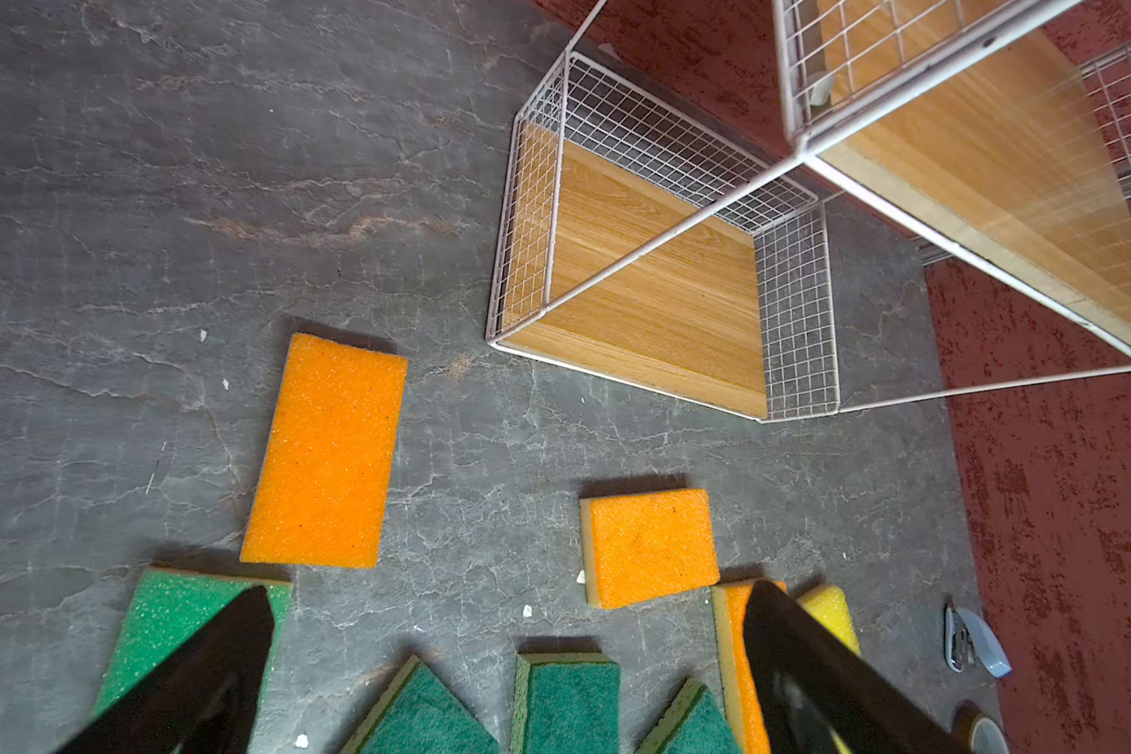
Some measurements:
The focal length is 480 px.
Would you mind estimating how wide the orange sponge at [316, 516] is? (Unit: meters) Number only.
0.069
